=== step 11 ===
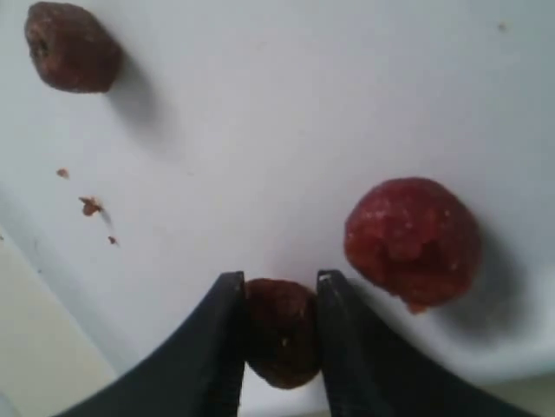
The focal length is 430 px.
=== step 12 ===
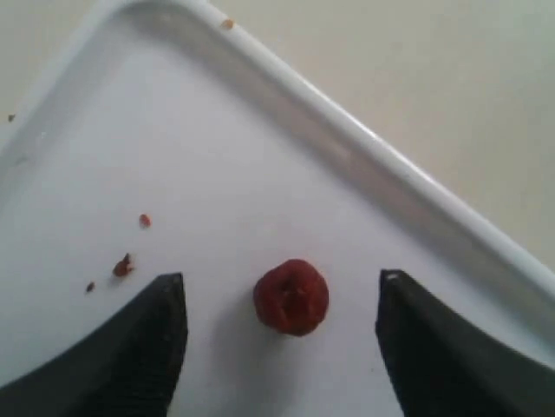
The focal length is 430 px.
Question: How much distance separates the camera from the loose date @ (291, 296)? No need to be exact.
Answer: 14 centimeters

